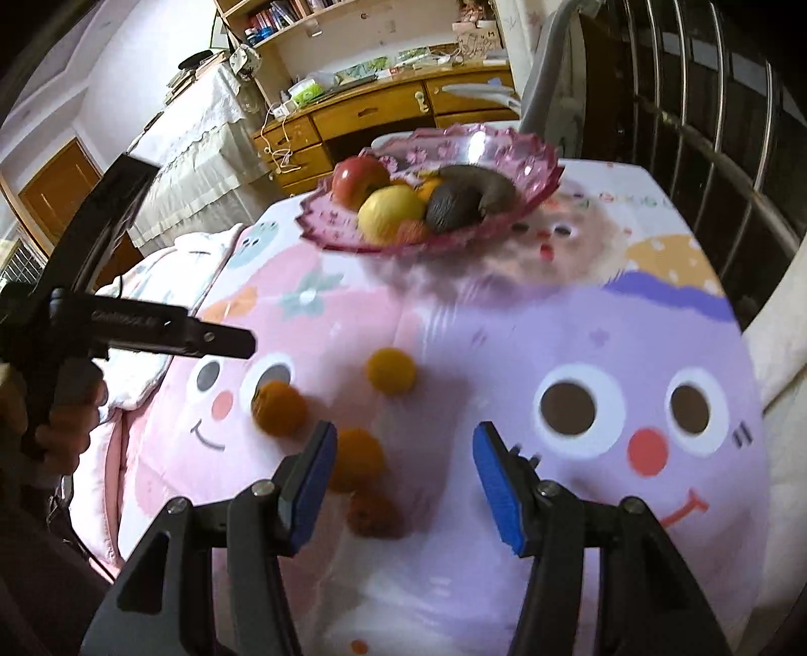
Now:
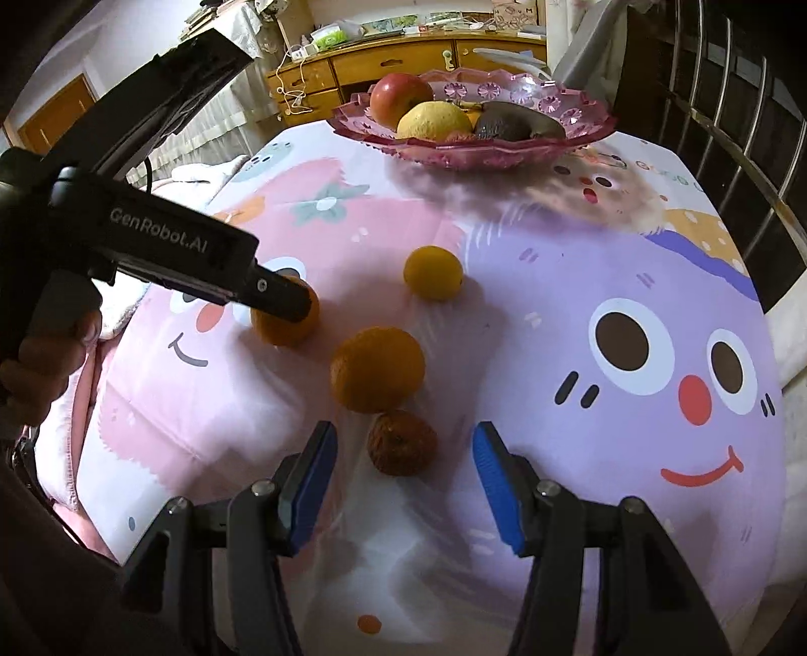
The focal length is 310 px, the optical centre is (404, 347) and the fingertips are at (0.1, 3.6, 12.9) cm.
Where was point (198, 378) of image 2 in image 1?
[218, 460]
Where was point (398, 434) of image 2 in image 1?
[365, 511]
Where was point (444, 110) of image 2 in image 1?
[394, 199]
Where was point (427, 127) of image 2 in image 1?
[380, 221]
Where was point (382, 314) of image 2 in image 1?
[356, 405]
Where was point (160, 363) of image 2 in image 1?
[185, 445]
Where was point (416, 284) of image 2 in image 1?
[377, 384]
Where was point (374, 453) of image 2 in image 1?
[350, 523]
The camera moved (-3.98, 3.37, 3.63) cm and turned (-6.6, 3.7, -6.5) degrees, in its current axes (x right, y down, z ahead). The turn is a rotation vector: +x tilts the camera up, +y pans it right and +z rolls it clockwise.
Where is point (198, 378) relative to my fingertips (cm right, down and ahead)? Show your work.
In image 1: (218, 460)
Lens distortion: too large to triangulate
Depth ~ 19.5 cm
Right of the camera ~ -15.5 cm
Down from the camera ~ 2.4 cm
Offset = (right, down, depth) - fingertips = (-15.5, 2.4, 19.5) - (0.1, 3.6, 12.9) = (-15.6, -1.2, 6.6) cm
Would closing now pinch that exact spot? no
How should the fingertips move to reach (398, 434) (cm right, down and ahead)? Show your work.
In image 1: (365, 511)
Lens distortion: too large to triangulate
Depth ~ 12.7 cm
Right of the camera = (x - centre x) * depth / focal length = (398 - 404) * 12.7 / 310 = -0.2 cm
Down from the camera = (y - centre y) * depth / focal length = (434 - 347) * 12.7 / 310 = 3.6 cm
Offset = (right, down, depth) - fingertips = (-0.2, 3.6, 12.7) - (0.1, 3.6, 12.9) = (-0.3, 0.0, -0.2) cm
Would closing now pinch that exact spot? yes
